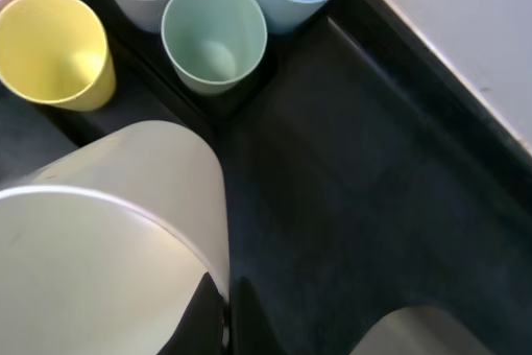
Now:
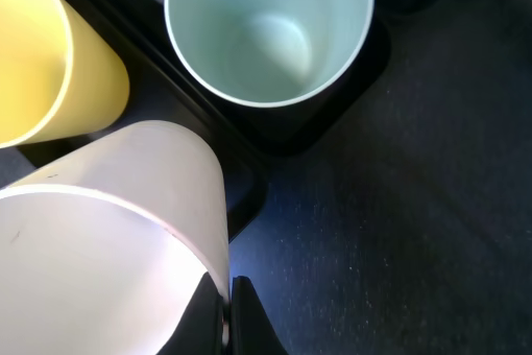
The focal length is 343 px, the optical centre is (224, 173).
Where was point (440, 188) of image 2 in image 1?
[311, 149]
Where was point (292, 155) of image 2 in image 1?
[225, 128]
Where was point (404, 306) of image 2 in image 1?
[295, 223]
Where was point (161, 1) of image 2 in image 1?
[139, 27]
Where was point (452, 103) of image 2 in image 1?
[315, 99]
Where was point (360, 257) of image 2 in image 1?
[268, 193]
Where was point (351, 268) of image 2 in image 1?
[262, 200]
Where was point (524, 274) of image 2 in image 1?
[358, 198]
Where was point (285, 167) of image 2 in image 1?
[220, 136]
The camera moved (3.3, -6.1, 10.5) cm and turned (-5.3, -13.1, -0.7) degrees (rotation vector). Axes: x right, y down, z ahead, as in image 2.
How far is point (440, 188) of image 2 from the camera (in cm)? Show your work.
In image 1: (311, 149)
Lens distortion: small
Corrected for the turn = (311, 149) rotated by (5.3, 13.1, 0.7) degrees = (403, 115)
Parallax in y = 115 − 188 = -73 px
Pixels from centre = 115 − 173 = -58 px
Depth = (focal length × move down − pixels from centre × move ahead) / parallax = (343 × (-6.1) − (-58) × 10.5) / (-73) = (-2092.3 − (-609)) / (-73) = -1483.3 / (-73) = 20.3 cm
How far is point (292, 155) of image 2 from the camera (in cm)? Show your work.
In image 1: (225, 128)
Lens distortion: small
Corrected for the turn = (225, 128) rotated by (5.3, 13.1, 0.7) degrees = (306, 94)
Parallax in y = 94 − 155 = -61 px
Pixels from centre = 94 − 173 = -79 px
Depth = (focal length × move down − pixels from centre × move ahead) / parallax = (343 × (-6.1) − (-79) × 10.5) / (-61) = (-2092.3 − (-829.5)) / (-61) = -1262.8 / (-61) = 20.7 cm
